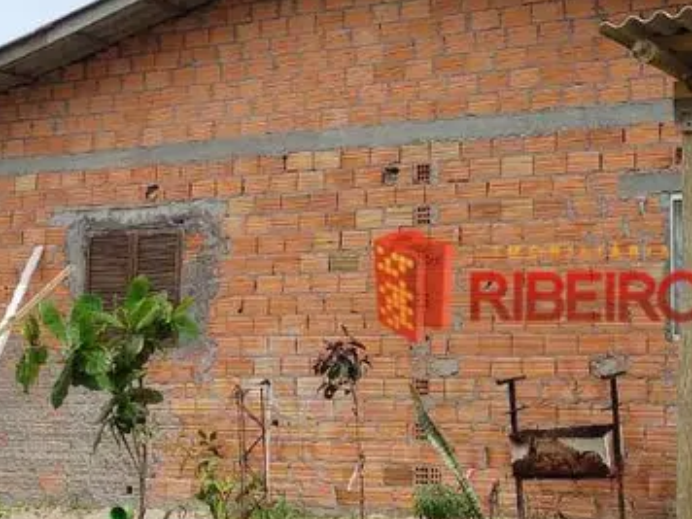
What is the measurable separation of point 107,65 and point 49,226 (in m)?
1.63

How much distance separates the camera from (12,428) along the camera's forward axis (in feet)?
37.2

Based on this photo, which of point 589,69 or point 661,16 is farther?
point 589,69

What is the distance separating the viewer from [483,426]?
8812mm

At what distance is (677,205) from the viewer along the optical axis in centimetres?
811

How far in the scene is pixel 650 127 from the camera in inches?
324

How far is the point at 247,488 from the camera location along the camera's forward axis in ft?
18.6

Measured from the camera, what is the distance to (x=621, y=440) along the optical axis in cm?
815

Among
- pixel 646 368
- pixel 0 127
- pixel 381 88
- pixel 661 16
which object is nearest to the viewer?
pixel 661 16

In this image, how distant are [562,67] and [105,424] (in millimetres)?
4257

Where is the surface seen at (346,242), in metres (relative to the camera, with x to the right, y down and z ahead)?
(0.02, -0.15, 9.62)

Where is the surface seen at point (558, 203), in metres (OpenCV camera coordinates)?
(1.63, -0.43, 8.58)

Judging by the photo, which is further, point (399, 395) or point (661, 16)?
point (399, 395)

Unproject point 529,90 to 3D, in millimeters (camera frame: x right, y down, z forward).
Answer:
(1435, -1323, 8772)

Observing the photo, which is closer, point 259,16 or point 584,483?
point 584,483

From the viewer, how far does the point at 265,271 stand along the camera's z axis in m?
10.0

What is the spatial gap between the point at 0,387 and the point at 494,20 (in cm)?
595

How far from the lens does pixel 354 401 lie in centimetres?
931

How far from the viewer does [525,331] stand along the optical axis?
8.69 m

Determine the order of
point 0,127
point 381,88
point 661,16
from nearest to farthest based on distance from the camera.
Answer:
point 661,16 → point 381,88 → point 0,127

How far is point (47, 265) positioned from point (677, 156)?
20.2 ft

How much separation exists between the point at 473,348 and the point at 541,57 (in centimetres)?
235

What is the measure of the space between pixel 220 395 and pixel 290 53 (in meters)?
3.07
